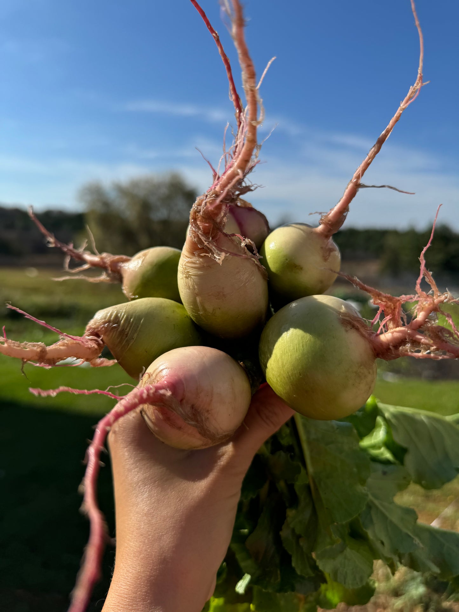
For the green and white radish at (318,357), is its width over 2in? yes
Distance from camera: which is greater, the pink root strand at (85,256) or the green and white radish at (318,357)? the pink root strand
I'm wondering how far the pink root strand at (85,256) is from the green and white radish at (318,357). 0.234m
